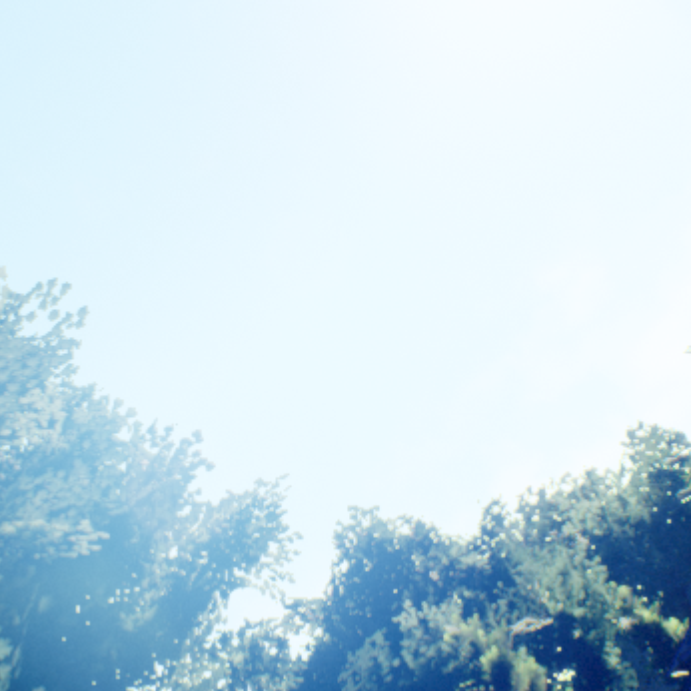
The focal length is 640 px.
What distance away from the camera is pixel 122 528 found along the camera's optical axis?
27183 mm

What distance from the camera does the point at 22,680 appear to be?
2240cm

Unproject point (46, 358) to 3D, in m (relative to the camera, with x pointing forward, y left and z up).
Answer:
(24.65, 12.35, -0.56)

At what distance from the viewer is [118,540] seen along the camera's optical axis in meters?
27.3

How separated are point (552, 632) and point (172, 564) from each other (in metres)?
27.5

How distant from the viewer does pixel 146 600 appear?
29.5 meters

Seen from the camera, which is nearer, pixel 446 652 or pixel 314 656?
pixel 446 652

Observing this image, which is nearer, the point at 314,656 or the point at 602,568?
the point at 602,568

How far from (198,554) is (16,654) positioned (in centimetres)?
1292

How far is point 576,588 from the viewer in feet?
146

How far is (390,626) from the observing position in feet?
151

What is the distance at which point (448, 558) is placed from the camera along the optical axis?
5057 cm

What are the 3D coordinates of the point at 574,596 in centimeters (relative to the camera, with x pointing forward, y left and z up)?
(4447, -1451, -1655)

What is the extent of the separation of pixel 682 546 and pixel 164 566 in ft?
249

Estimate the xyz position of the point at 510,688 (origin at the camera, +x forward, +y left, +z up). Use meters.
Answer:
(36.40, -8.62, -18.79)

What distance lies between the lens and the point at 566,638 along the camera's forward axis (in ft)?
156

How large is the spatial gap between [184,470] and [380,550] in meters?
26.6

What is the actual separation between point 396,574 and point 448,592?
161 inches

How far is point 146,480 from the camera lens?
99.2 feet

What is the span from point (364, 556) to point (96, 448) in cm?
2807
